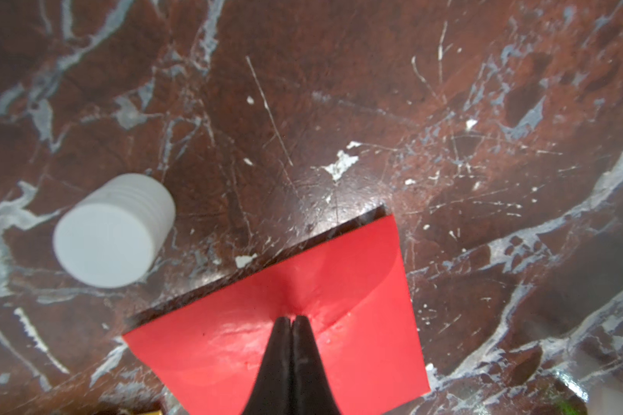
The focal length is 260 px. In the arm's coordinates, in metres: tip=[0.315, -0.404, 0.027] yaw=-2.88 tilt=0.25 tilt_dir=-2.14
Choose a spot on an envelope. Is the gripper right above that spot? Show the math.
Envelope: at (341, 284)
Where the gripper would land: (287, 308)
Offset right in the image ≈ 0.022 m
Offset up in the image ≈ 0.008 m
Image right, in the arm's axes = (cos(yaw), sin(yaw)) = (cos(-2.88), sin(-2.88)) = (-0.966, -0.259)
Image up, in the arm's axes = (-sin(yaw), cos(yaw)) = (0.259, -0.966)
Move = offset right × image right + offset up × image up = 0.022 × (-0.966, -0.259) + 0.008 × (0.259, -0.966) = (-0.019, -0.013) m
Goal = tip + move = (0.315, -0.404) + (-0.019, -0.013) = (0.296, -0.417) m
Length of the move = √((-0.019)² + (-0.013)²) = 0.023 m
Lined up (within 0.02 m)? 0.023 ≥ 0.02, so no
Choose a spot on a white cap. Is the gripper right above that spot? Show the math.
White cap: at (110, 234)
Where the gripper would land: (287, 308)
Offset right in the image ≈ -0.049 m
Offset up in the image ≈ 0.045 m
Image right, in the arm's axes = (cos(yaw), sin(yaw)) = (cos(-2.88), sin(-2.88)) = (-0.966, -0.259)
Image up, in the arm's axes = (-sin(yaw), cos(yaw)) = (0.259, -0.966)
Move = offset right × image right + offset up × image up = -0.049 × (-0.966, -0.259) + 0.045 × (0.259, -0.966) = (0.059, -0.031) m
Goal = tip + move = (0.315, -0.404) + (0.059, -0.031) = (0.374, -0.435) m
Length of the move = √(0.059² + (-0.031)²) = 0.067 m
Lined up (within 0.02 m)? 0.067 ≥ 0.02, so no
